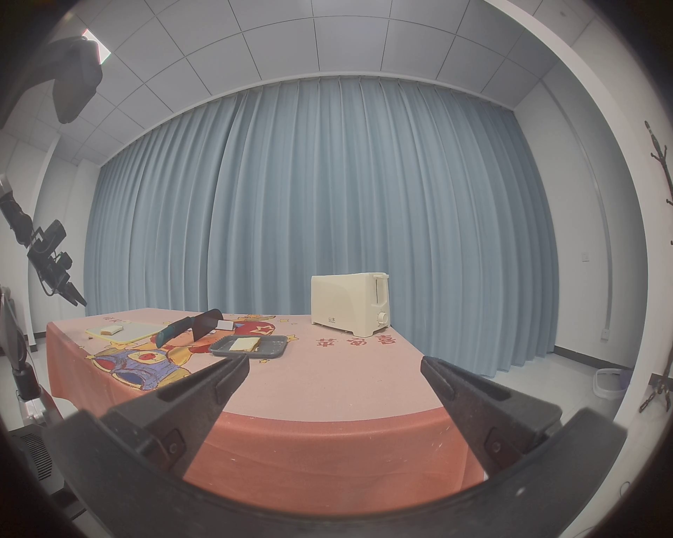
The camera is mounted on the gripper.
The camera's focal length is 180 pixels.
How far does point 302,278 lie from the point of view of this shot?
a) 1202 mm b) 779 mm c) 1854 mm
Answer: a
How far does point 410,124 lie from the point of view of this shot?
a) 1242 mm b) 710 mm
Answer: a
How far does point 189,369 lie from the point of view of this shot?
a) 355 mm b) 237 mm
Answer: b
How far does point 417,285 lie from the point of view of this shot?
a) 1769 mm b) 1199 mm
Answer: b
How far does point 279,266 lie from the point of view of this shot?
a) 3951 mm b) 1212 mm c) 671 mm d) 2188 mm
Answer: b
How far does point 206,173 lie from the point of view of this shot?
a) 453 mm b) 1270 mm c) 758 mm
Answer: b
